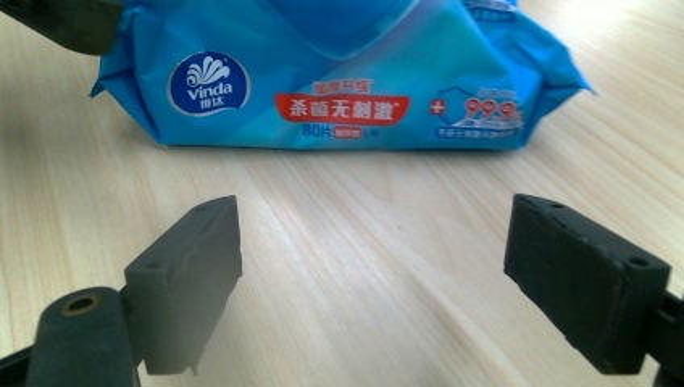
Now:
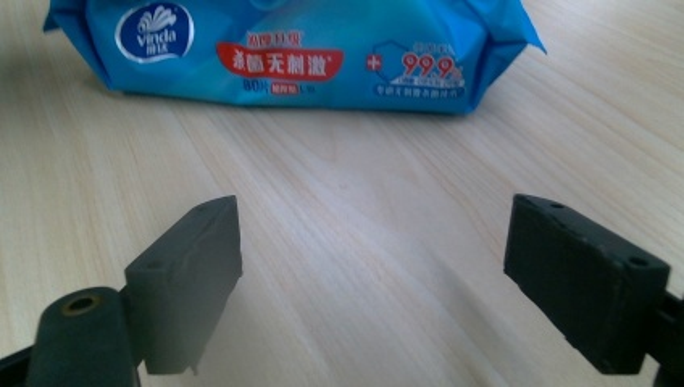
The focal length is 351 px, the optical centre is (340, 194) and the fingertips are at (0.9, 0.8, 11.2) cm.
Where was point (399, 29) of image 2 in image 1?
[463, 77]
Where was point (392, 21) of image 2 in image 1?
[460, 69]
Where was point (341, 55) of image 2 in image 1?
[407, 101]
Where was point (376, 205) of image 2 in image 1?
[433, 246]
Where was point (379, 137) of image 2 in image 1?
[430, 176]
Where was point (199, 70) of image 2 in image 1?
[256, 120]
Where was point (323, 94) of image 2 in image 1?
[385, 137]
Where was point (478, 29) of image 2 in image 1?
[535, 76]
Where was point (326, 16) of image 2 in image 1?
[397, 66]
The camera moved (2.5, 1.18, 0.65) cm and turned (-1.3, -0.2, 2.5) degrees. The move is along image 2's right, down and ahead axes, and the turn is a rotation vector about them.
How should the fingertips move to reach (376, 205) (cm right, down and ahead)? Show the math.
Same point in image 1: (433, 246)
Lens distortion: small
Without the rotation = (433, 246) rotated by (1.3, 0.2, -2.5) degrees = (436, 234)
Disparity in x = 436 - 376 = 60 px
Pixels from centre = 436 - 340 = 96 px
Depth = (focal length * move right - pixels from centre * move ahead) / disparity = (351 * 2.5 - 96 * 0.65) / 60 = (877.5 - 62.4) / 60 = 815.1 / 60 = 13.6 cm
Right of the camera = (x - centre x) * depth / focal length = (376 - 340) * 13.6 / 351 = 1.4 cm
Down from the camera = (y - centre y) * depth / focal length = (205 - 194) * 13.6 / 351 = 0.4 cm
From the fingertips = (right, down, depth) - fingertips = (1.4, 0.4, 13.6) - (0.9, 0.8, 11.2) = (0.5, -0.4, 2.4) cm
Between the fingers? no
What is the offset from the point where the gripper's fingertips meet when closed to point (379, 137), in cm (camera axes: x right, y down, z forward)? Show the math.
Same point in image 1: (430, 176)
Lens distortion: small
Without the rotation = (430, 176) rotated by (1.3, 0.2, -2.5) degrees = (430, 164)
Disparity in x = 430 - 379 = 51 px
Pixels from centre = 430 - 340 = 90 px
Depth = (focal length * move right - pixels from centre * move ahead) / disparity = (351 * 2.5 - 90 * 0.65) / 51 = (877.5 - 58.5) / 51 = 819 / 51 = 16.1 cm
Right of the camera = (x - centre x) * depth / focal length = (379 - 340) * 16.1 / 351 = 1.8 cm
Down from the camera = (y - centre y) * depth / focal length = (137 - 194) * 16.1 / 351 = -2.6 cm
From the fingertips = (right, down, depth) - fingertips = (1.8, -2.6, 16.1) - (0.9, 0.8, 11.2) = (0.9, -3.4, 4.9) cm
Between the fingers? no
